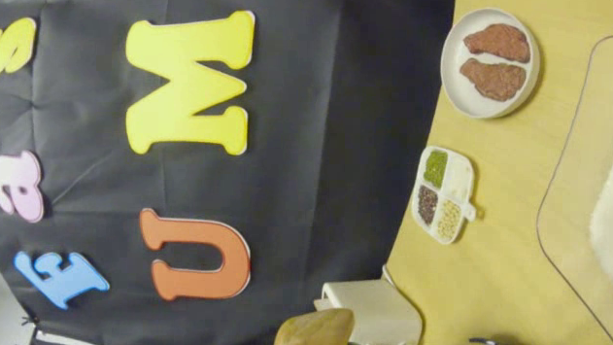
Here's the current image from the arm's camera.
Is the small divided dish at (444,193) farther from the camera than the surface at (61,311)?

no

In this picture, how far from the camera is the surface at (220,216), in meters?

0.722

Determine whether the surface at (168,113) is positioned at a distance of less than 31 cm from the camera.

no

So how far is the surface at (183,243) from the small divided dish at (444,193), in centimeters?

63.2

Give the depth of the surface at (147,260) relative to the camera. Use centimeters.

73.2

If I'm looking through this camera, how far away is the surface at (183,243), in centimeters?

73.7

